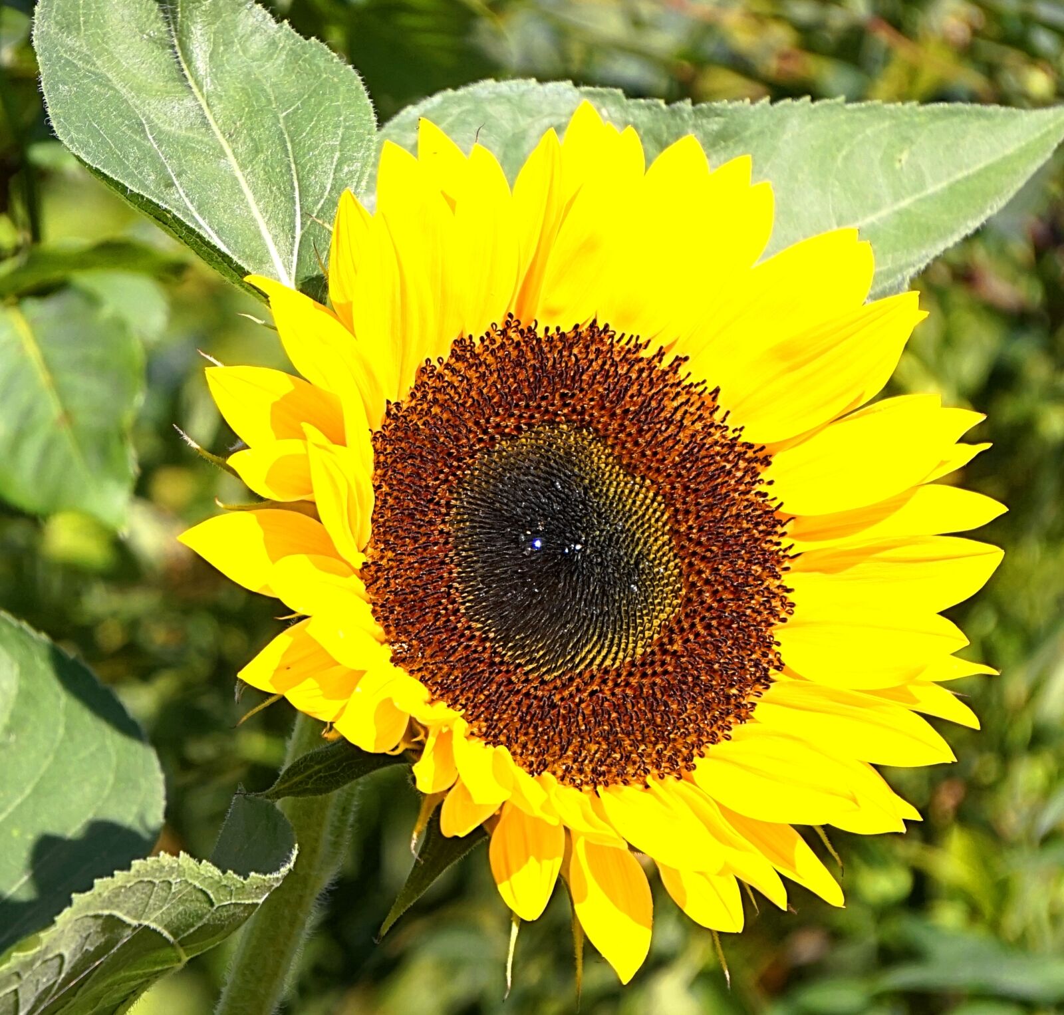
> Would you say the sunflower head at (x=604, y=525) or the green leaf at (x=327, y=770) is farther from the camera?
sunflower head
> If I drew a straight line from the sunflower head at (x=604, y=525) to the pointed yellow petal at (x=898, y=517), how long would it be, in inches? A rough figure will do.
2
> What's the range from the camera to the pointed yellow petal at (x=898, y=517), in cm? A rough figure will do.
39
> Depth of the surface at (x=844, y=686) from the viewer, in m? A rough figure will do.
0.38
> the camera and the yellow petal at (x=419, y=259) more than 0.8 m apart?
No
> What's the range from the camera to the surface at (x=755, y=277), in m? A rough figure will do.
0.38
